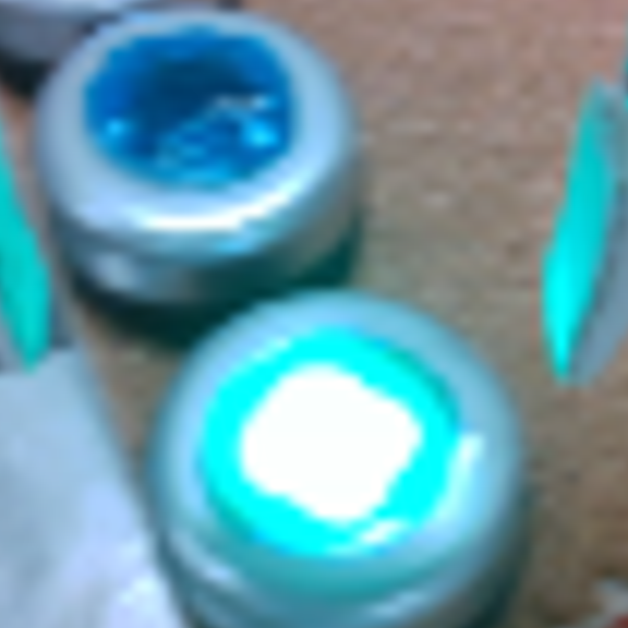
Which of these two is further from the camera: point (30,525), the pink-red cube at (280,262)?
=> Not in frame
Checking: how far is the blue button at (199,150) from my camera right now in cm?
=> ~25.6cm
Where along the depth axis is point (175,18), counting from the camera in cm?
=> ~27.1cm
